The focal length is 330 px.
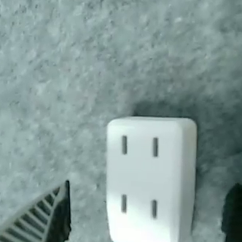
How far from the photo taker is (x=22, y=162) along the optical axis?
0.19 metres

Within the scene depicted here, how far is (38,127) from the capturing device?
18.4 cm

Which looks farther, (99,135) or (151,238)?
(99,135)

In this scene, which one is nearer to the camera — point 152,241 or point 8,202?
point 152,241

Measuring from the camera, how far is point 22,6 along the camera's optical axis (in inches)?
7.34

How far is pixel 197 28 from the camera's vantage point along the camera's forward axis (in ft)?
0.45

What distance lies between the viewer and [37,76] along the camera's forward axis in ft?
0.60

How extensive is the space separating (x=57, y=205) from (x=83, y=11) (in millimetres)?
101

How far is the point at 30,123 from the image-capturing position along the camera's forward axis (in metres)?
0.19

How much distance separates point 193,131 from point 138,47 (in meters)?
0.05

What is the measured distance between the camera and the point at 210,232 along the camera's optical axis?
0.448ft

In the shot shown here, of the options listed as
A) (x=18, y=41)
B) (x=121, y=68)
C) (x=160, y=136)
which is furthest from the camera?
(x=18, y=41)

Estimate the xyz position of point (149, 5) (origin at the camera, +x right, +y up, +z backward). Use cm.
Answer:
(1.3, 5.1, -14.8)

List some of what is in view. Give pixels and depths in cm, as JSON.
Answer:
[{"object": "white outlet socket", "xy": [151, 181], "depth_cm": 12.7}]

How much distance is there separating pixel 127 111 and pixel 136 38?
34 mm

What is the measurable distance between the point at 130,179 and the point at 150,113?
0.03 meters

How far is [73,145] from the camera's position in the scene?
0.565 feet

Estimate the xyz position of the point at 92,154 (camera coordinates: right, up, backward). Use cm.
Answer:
(-1.4, -1.7, -16.6)
